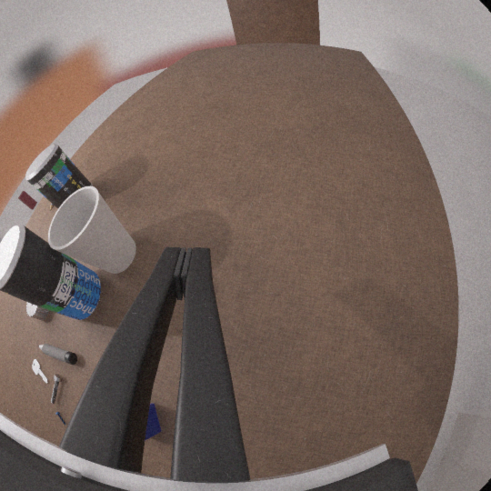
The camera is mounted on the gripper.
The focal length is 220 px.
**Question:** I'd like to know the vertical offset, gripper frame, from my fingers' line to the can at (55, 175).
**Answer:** Go 3.7 centimeters up.

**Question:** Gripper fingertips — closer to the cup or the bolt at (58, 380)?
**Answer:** The answer is the cup.

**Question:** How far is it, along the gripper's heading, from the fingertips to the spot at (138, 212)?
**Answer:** About 16.1 centimeters, forward only.

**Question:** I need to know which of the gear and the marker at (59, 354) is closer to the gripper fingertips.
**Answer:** Closer one's the marker.

